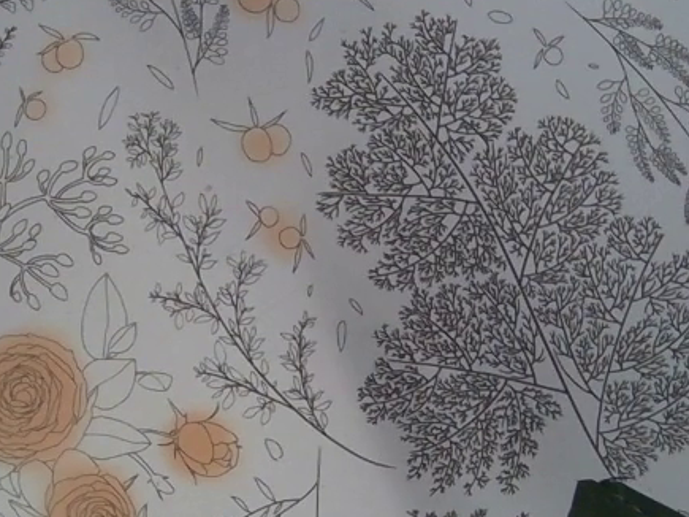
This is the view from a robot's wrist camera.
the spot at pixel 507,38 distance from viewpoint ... 22.0 cm
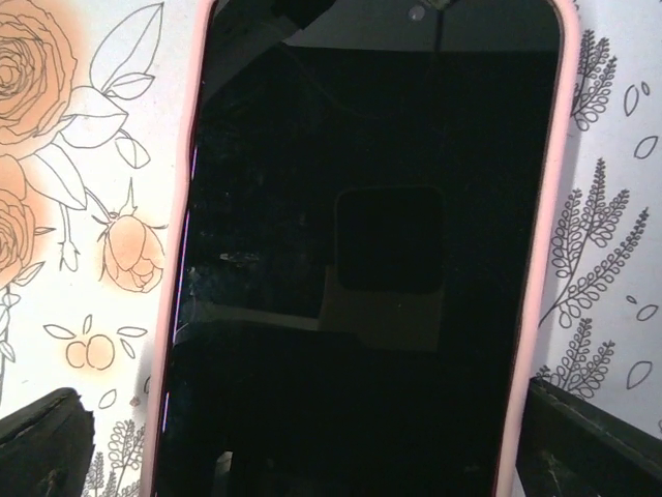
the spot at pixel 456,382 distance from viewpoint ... 9.8 cm
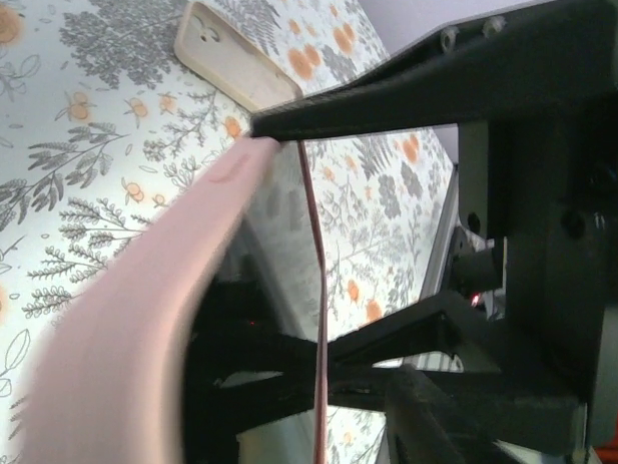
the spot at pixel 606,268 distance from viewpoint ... 10.5 cm
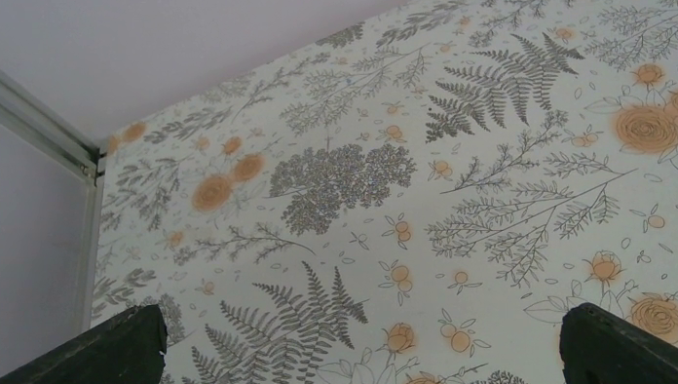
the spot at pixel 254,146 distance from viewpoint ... 41.4 cm
